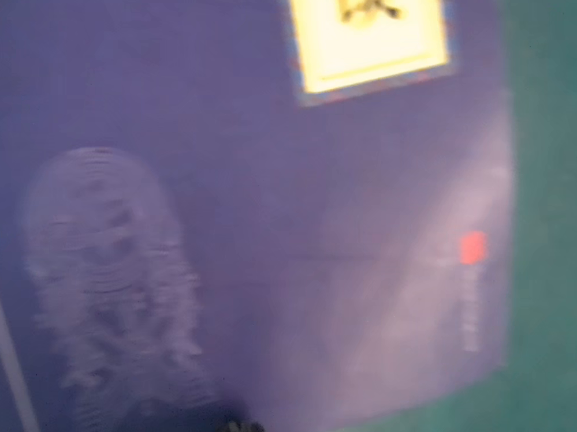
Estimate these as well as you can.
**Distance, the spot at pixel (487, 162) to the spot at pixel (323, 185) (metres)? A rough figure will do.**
About 0.05 metres

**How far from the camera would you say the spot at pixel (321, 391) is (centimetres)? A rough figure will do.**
About 12 centimetres

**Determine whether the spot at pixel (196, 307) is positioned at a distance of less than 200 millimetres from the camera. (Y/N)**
Y

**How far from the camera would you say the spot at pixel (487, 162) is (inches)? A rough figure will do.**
About 5 inches

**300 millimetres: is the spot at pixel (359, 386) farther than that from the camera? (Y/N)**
N

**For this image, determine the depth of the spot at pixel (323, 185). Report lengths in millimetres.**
About 98 millimetres

